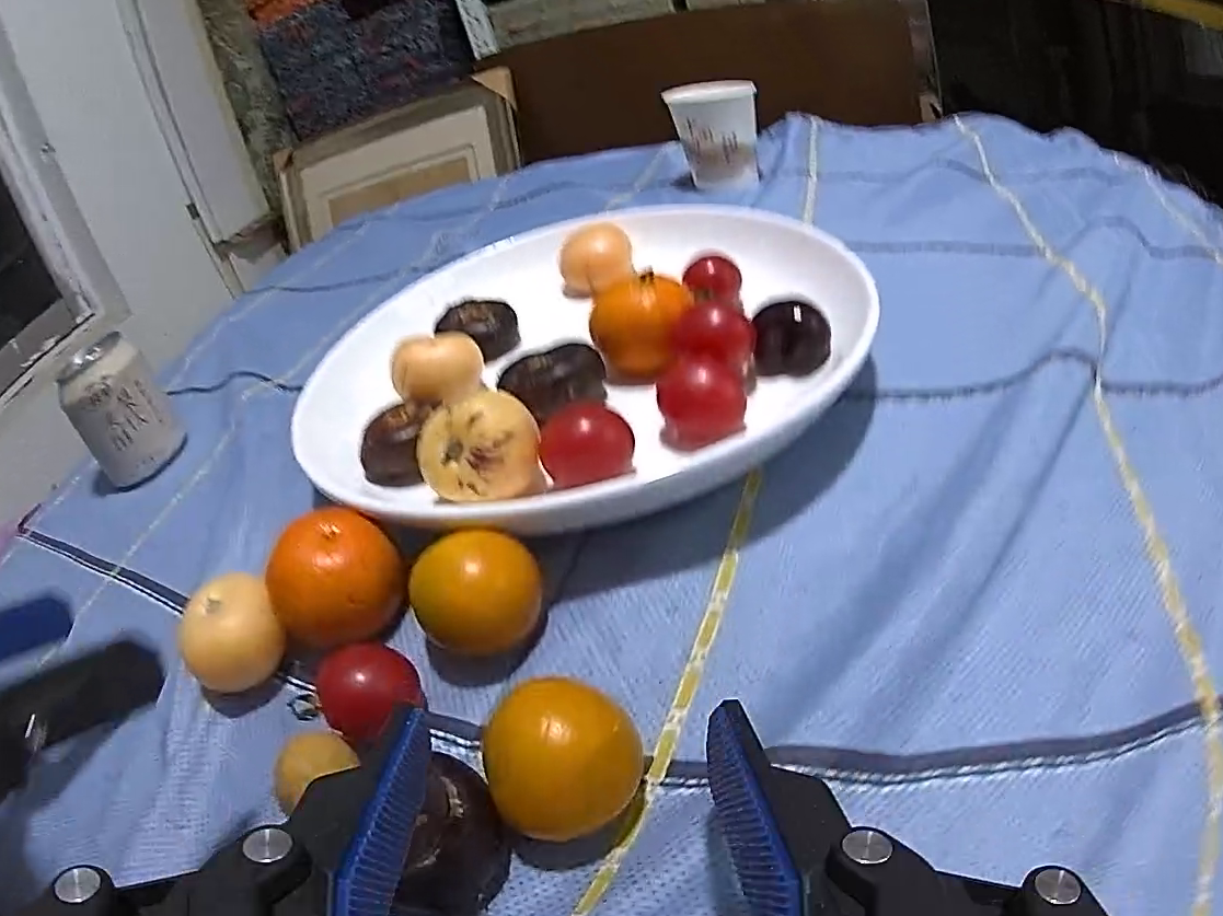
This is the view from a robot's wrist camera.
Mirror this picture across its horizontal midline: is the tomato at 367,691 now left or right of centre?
left

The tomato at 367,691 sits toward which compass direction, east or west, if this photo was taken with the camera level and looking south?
east

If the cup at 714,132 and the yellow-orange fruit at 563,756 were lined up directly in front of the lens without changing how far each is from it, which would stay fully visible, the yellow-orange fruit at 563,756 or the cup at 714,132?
the yellow-orange fruit

